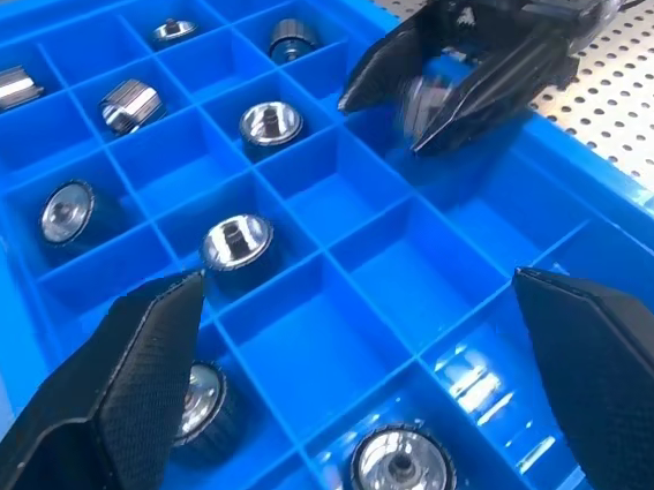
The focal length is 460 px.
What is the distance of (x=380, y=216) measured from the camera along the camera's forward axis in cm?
20.4

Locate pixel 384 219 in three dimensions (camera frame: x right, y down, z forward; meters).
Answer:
(0.026, -0.011, 0.207)

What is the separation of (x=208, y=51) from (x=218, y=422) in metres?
0.224

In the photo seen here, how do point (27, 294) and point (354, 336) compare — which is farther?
point (354, 336)

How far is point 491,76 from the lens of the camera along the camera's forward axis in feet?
0.598

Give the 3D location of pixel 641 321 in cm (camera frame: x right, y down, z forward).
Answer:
(4.9, 1.2, 7.2)

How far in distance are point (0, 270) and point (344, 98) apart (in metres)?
0.156

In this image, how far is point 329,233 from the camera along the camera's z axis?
0.760 ft

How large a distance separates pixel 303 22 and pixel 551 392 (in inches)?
10.88

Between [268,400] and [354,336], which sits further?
[354,336]

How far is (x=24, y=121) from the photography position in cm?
24.1

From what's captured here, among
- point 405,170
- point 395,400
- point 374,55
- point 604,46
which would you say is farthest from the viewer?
point 604,46

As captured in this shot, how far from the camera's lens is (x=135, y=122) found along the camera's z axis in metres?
0.248

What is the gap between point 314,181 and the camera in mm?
246

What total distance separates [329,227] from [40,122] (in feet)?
0.568

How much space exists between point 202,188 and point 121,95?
0.070 metres

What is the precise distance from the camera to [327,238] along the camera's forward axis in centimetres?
23.0

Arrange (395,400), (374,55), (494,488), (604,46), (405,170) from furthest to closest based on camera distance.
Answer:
(604,46)
(405,170)
(374,55)
(395,400)
(494,488)

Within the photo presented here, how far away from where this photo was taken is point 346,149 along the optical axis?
9.25 inches

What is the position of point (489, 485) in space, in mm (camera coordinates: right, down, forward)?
(57, 84, 159)

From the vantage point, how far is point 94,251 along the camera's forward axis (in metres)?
0.192

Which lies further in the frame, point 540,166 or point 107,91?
point 107,91

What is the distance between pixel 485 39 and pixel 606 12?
48 mm
